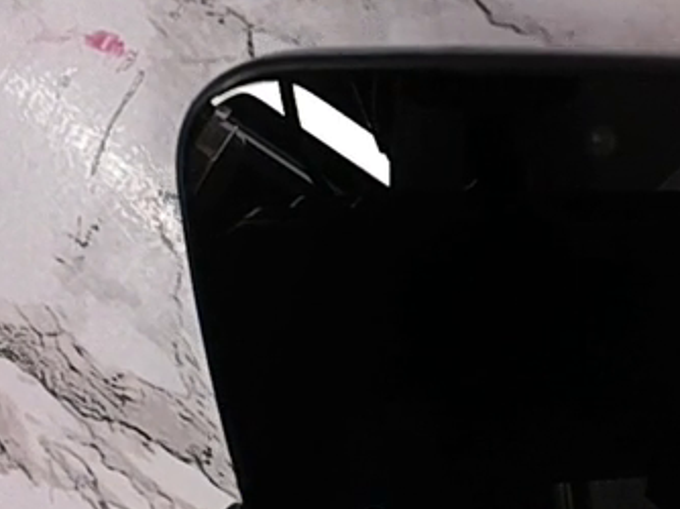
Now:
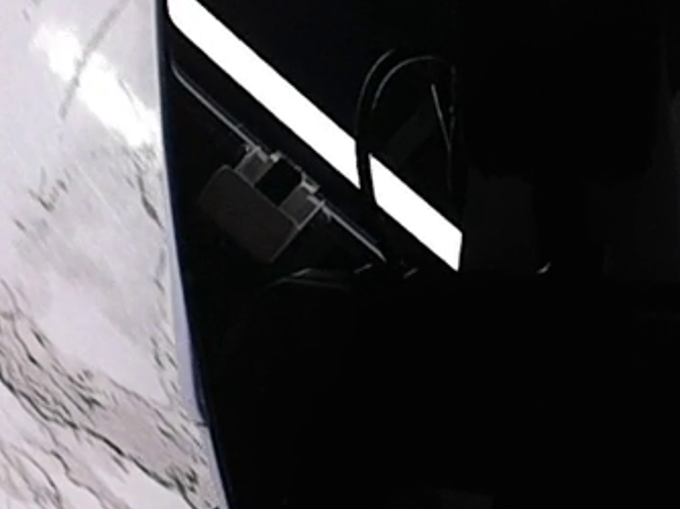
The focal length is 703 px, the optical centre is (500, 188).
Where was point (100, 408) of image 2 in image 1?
[131, 402]
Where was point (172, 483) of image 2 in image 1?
[191, 459]
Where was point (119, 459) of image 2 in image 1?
[147, 443]
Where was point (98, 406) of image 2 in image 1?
[129, 401]
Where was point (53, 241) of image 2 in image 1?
[89, 271]
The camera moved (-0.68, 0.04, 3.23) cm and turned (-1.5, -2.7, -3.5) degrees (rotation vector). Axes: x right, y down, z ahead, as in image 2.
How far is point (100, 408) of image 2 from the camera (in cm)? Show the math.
Match in image 1: (131, 402)
Lens distortion: too large to triangulate
Estimated depth: about 9.7 cm
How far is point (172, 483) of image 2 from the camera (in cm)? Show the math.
Match in image 1: (191, 459)
Lens distortion: too large to triangulate
Estimated depth: about 9.8 cm
